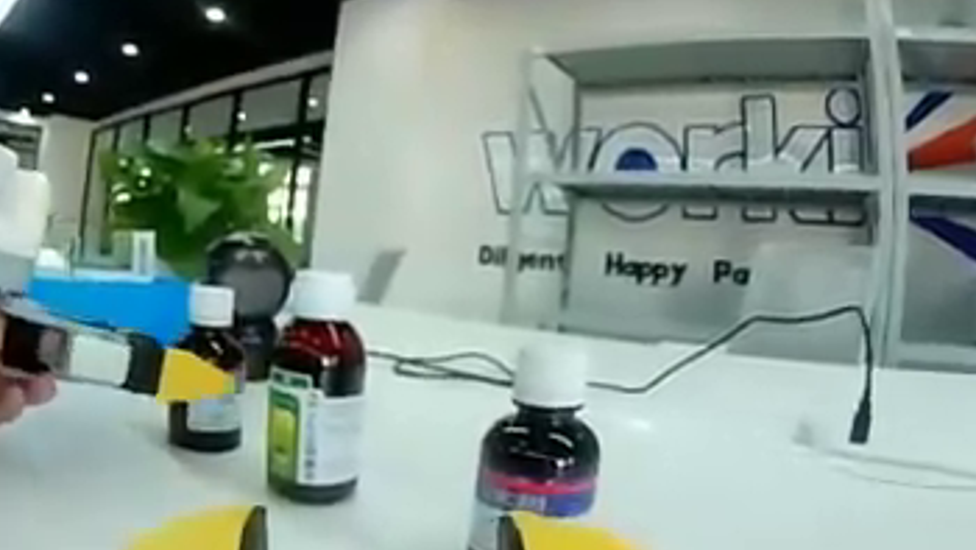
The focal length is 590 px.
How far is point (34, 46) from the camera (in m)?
4.839
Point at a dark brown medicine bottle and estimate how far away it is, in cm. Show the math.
Location: (313, 381)
Edges: (269, 386), (363, 386)
Size in the image = 363 - 269 = 94 px
Actual size ≈ 4.6 cm
Depth = focal length * actual size / size in the image = 590 * 4.6 / 94 = 28.9 cm
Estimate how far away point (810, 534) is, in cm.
22.3
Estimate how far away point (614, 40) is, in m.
2.262
